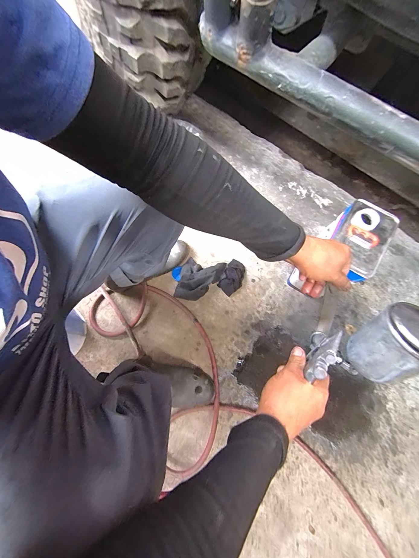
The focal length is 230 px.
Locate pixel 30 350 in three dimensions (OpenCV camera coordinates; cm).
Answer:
(-24.0, 9.6, 30.2)

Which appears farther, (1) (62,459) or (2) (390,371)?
(2) (390,371)

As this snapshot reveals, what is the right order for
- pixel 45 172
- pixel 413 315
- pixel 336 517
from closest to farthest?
pixel 413 315, pixel 45 172, pixel 336 517

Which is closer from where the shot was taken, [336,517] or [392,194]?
[336,517]

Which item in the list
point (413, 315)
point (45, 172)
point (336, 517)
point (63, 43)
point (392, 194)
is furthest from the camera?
point (392, 194)

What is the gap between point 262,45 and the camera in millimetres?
335

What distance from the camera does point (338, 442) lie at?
568 millimetres

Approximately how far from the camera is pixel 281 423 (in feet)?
0.812

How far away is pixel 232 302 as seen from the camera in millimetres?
684

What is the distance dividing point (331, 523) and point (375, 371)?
51.4 cm

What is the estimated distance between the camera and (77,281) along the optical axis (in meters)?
0.351

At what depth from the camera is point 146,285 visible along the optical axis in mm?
684

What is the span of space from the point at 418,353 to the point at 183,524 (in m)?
0.274

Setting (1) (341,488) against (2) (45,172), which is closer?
(2) (45,172)

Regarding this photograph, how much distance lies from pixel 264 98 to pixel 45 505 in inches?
43.34

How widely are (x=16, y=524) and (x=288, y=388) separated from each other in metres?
0.269

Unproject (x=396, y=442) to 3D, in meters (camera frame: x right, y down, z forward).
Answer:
(0.472, 0.413, 0.572)

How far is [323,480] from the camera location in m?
0.546

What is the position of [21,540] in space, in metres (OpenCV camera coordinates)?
(-0.135, 0.188, 0.162)

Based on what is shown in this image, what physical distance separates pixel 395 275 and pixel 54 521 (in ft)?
2.933

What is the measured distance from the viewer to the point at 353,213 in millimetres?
498

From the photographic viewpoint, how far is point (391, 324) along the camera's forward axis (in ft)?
0.866

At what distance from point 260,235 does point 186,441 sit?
0.583 meters
